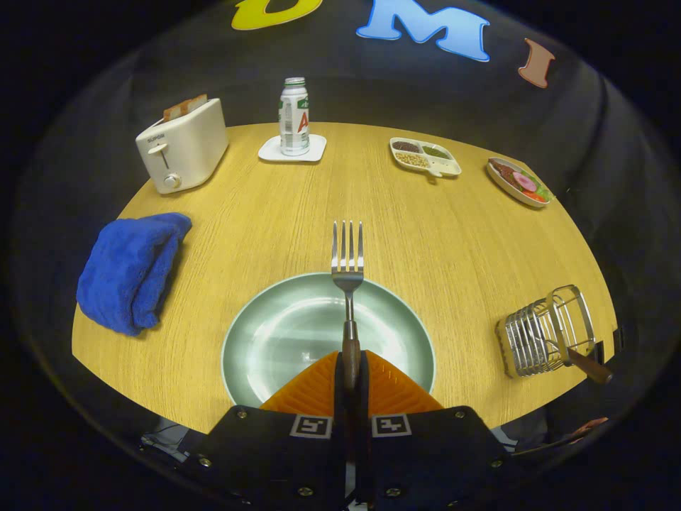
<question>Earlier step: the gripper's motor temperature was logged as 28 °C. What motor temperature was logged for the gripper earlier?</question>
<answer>28 °C</answer>
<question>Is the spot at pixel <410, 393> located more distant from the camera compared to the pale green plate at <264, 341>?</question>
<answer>no</answer>
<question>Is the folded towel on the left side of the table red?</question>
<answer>No, it's blue.</answer>
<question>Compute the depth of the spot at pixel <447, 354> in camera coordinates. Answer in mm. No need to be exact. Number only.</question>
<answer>213</answer>
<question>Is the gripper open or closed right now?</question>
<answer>Closed, around the handle of a utensil.</answer>
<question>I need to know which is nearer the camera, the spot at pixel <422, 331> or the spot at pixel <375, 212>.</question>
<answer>spot at pixel <422, 331></answer>
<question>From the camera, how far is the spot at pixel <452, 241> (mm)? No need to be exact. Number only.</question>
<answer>314</answer>
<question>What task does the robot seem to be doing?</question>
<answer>Moving a fork while setting or clearing a table.</answer>
